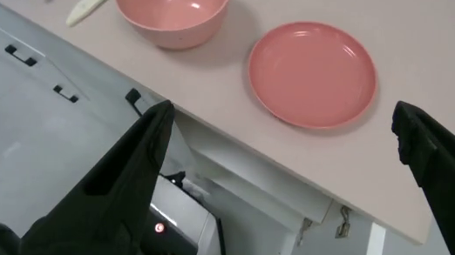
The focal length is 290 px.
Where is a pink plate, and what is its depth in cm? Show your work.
Position in the image: (312, 69)
Opposite edges: (249, 75), (376, 75)
Size in the image = 376 - 249 = 127 px
Physical size ≈ 16.6 cm
Depth = focal length · physical size / size in the image = 290 · 16.6 / 127 = 37.9 cm
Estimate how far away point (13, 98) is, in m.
1.23
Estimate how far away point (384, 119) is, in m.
0.37
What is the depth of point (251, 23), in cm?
43.3
